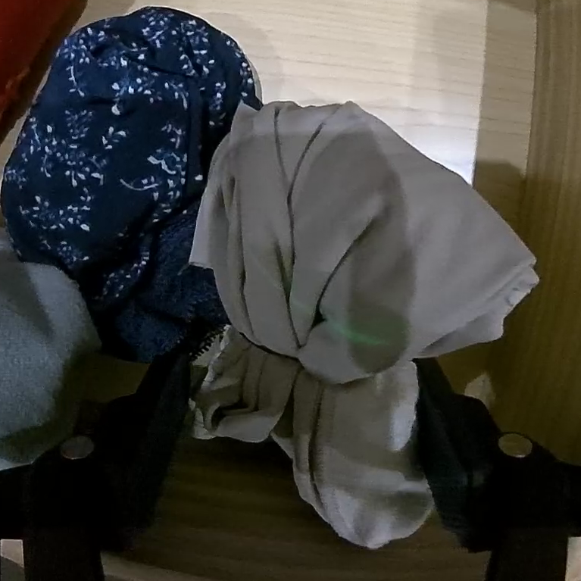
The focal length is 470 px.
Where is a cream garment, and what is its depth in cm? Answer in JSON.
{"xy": [353, 257], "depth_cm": 10.6}
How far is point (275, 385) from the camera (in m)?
0.109
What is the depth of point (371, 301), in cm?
10.3
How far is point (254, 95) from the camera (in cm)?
14.8
